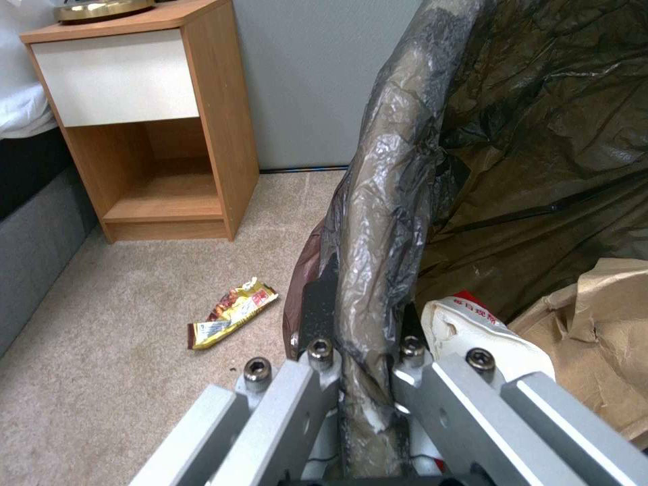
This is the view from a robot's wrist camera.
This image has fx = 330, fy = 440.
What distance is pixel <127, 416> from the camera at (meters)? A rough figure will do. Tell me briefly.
I'd say 0.56 m.
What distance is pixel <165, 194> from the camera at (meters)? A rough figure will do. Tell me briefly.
I'd say 0.92 m.
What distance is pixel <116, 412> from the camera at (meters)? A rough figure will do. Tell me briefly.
I'd say 0.57 m.
